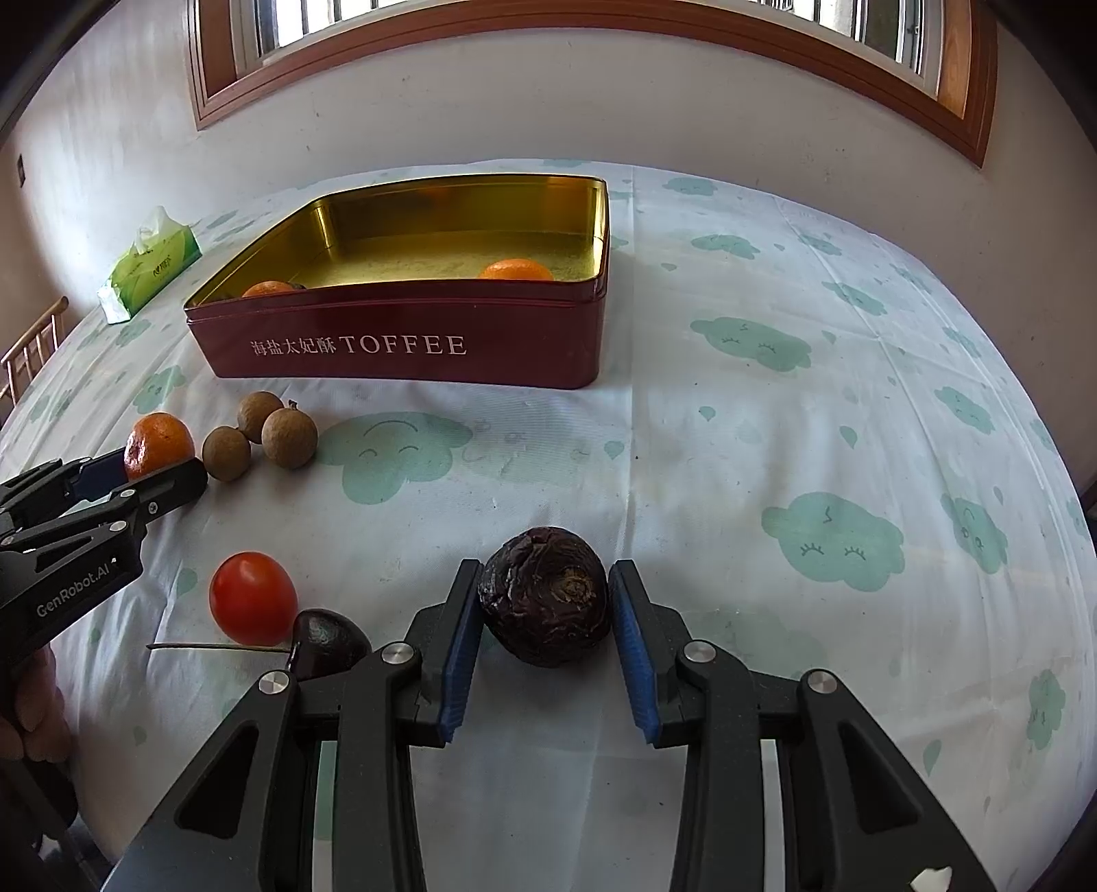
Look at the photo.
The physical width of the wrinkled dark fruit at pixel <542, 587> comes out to 3.4 centimeters.
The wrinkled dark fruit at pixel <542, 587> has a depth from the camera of 10.3 centimeters.
